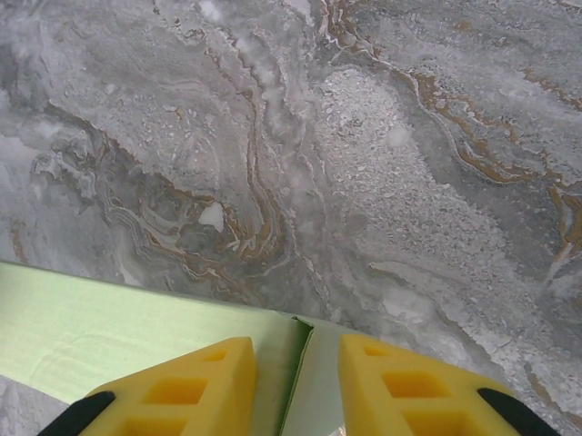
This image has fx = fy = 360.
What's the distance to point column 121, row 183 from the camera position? Roughly 11.1 in from the viewpoint.
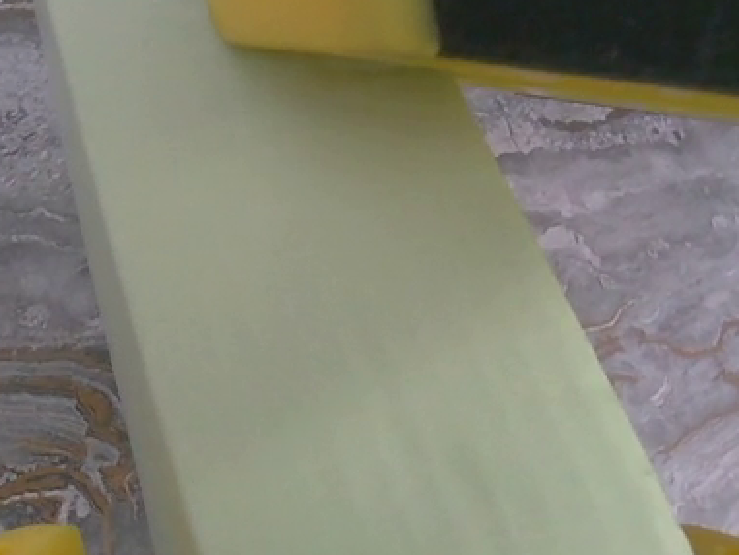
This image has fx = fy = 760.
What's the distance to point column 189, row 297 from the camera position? Roughly 2.8 in from the viewpoint.
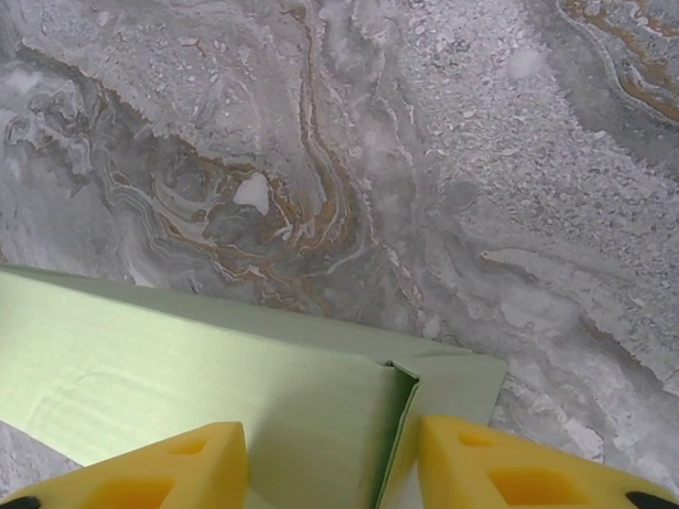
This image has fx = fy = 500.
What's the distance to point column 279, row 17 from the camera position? Roughly 9.7 in from the viewpoint.
